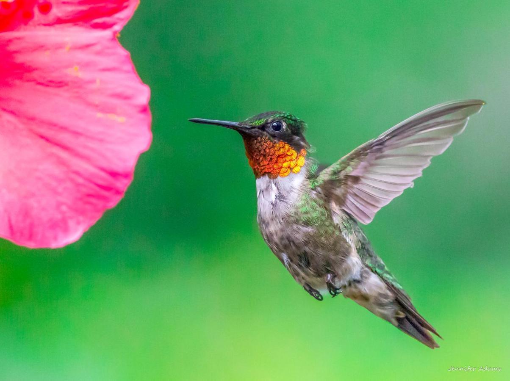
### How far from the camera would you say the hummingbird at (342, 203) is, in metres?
It's roughly 0.237 metres from the lens.

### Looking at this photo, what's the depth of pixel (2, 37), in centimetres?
Depth: 16.1 centimetres.

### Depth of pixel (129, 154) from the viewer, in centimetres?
It's roughly 16.0 centimetres from the lens.

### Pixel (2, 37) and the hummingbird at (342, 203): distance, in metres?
0.110 metres

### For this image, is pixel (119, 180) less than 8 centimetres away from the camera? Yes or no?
no

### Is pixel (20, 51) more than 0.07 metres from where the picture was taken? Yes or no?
yes

